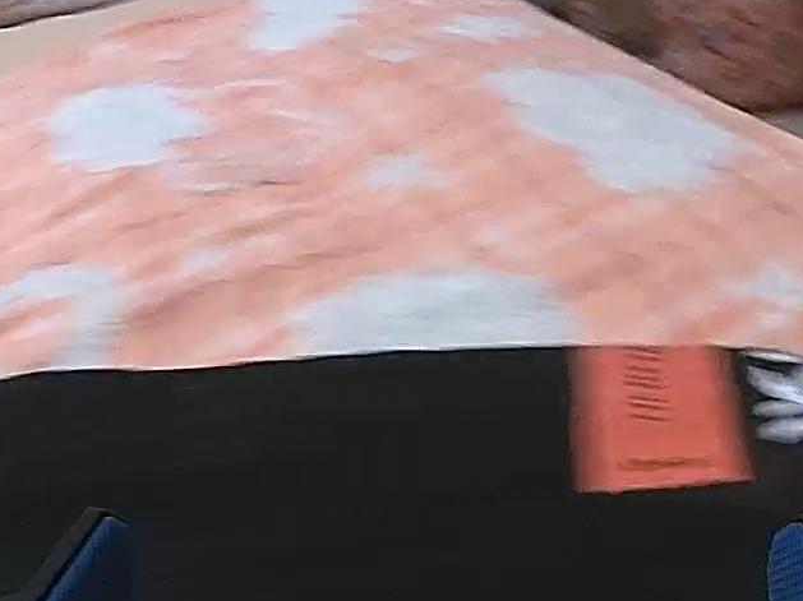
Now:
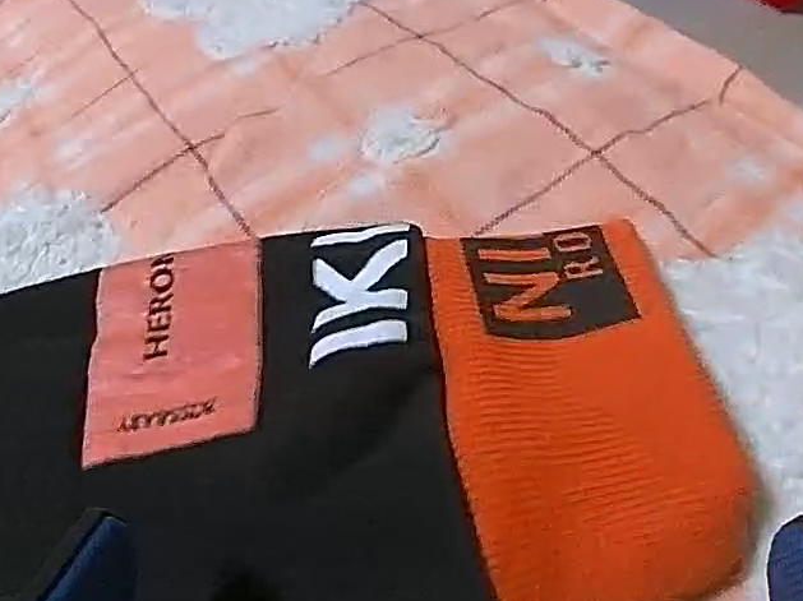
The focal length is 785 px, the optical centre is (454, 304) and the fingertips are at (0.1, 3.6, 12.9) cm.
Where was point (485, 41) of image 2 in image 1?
out of view
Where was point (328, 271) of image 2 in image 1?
[762, 376]
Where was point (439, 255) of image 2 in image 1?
out of view
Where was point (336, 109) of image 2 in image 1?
[736, 255]
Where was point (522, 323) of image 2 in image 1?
out of view
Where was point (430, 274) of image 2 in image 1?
out of view
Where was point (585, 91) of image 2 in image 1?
out of view
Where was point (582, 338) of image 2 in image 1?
out of view
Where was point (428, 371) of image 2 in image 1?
out of view
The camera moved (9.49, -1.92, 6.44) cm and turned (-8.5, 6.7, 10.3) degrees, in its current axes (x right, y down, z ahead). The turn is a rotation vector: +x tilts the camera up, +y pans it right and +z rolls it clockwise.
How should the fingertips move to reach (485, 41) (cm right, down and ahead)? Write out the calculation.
Same point in image 1: out of view, so can't triangulate
Depth by eye ≈ 23.0 cm
Right of the camera ≈ 1.0 cm
Down from the camera ≈ -8.0 cm
Offset = (right, down, depth) − fingertips = (1.0, -8.0, 23.0) − (0.1, 3.6, 12.9) = (0.9, -11.6, 10.1) cm
Would the fingertips close on that exact spot? no
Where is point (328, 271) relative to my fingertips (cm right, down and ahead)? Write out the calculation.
Same point in image 1: (762, 376)
Lens distortion: too large to triangulate
Depth by eye ≈ 16.4 cm
Right of the camera = (x − centre x) × depth ÷ focal length = (328 − 454) × 16.4 ÷ 785 = -2.6 cm
Down from the camera = (y − centre y) × depth ÷ focal length = (271 − 304) × 16.4 ÷ 785 = -0.7 cm
Offset = (right, down, depth) − fingertips = (-2.6, -0.7, 16.4) − (0.1, 3.6, 12.9) = (-2.7, -4.3, 3.5) cm
Would the fingertips close on that exact spot? no
